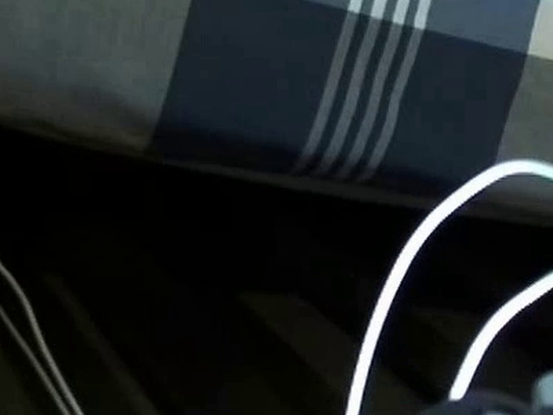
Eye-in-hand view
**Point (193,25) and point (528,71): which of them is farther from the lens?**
Point (528,71)

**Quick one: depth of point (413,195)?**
About 483 millimeters

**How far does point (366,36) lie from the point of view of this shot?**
About 425 millimeters

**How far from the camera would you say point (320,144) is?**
About 439 millimeters

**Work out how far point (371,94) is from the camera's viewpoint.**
About 437 millimeters

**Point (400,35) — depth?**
About 431 millimeters

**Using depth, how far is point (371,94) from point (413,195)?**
About 67 millimeters

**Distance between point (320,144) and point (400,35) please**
About 58 millimeters

